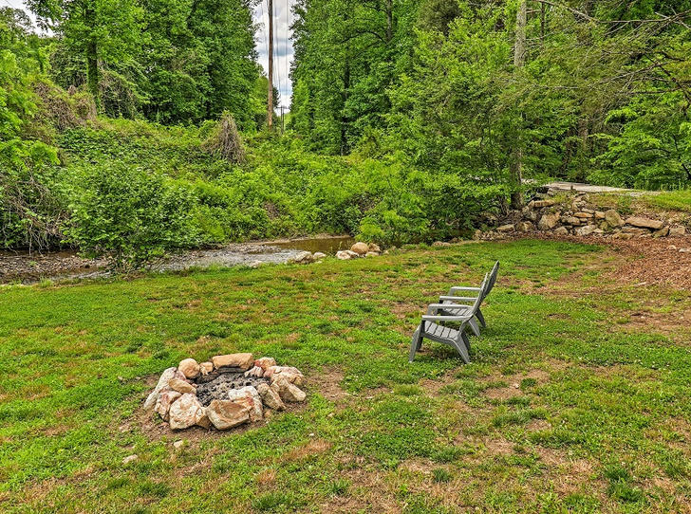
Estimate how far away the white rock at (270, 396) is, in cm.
394.1
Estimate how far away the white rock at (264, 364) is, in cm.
459.0
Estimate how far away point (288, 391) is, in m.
4.082
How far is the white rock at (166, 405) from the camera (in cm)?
385.4
